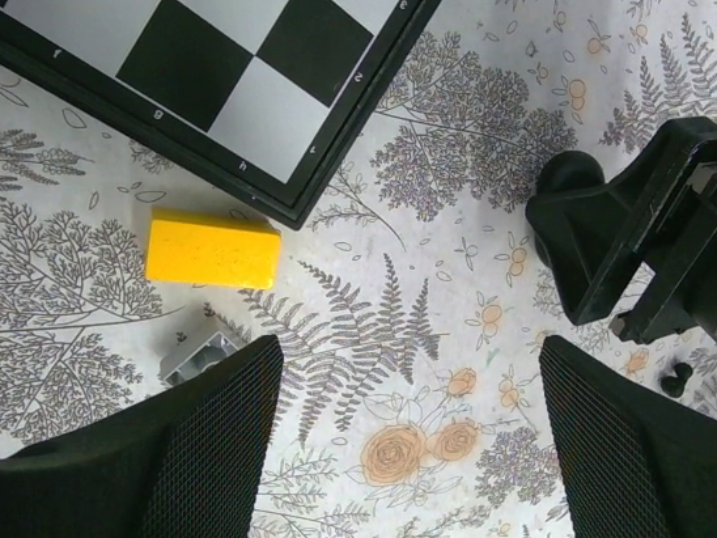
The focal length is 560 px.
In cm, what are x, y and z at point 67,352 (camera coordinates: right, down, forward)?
(-12.2, 3.5, 25.1)

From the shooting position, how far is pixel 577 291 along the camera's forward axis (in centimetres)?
25.8

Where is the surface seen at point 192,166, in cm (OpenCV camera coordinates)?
(-6.3, -3.9, 22.6)

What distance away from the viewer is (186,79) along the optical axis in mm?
216

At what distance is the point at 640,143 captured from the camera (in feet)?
1.046

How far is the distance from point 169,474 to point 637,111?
0.321 m

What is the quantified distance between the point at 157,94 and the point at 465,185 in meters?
0.150

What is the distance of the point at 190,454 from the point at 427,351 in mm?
229

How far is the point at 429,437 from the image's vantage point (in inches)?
12.94

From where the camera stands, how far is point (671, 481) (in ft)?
0.232

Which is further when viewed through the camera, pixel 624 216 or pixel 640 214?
pixel 624 216

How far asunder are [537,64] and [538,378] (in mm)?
187

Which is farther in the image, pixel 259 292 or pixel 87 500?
pixel 259 292

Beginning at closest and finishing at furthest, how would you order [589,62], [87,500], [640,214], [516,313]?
[87,500], [640,214], [589,62], [516,313]

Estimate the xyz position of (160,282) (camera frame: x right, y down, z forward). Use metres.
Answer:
(-0.085, 0.006, 0.255)

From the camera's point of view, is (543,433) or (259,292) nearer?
(259,292)

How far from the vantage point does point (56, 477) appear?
5.9 centimetres

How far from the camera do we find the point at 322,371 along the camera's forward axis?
0.960ft

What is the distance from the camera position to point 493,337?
1.059 feet

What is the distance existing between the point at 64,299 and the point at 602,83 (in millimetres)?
285

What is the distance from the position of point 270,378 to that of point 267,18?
5.75 inches

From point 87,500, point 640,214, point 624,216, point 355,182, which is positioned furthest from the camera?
point 355,182

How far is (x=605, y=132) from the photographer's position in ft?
1.012
